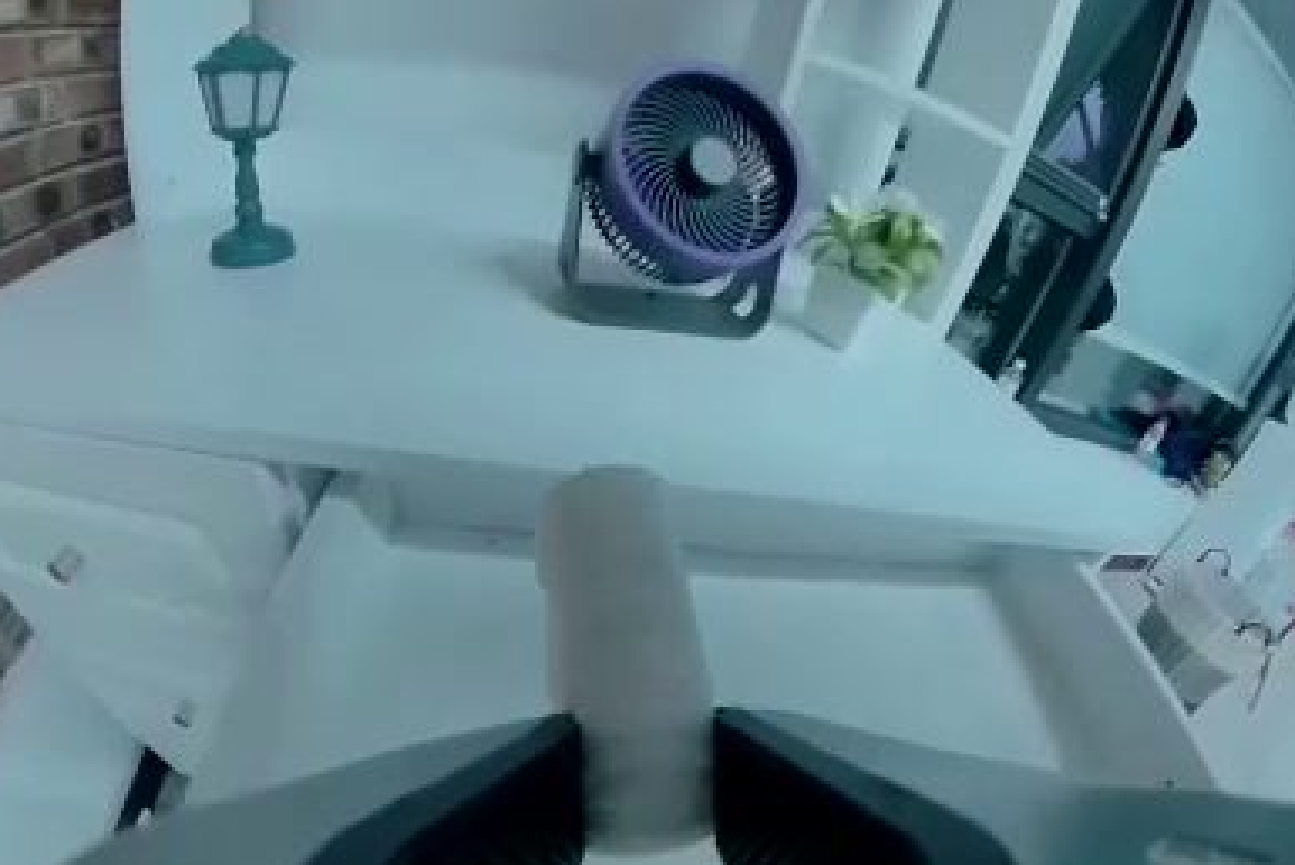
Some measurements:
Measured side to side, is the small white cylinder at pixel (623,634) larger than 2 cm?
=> yep
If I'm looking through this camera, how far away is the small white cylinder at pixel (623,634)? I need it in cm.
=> about 10.3 cm
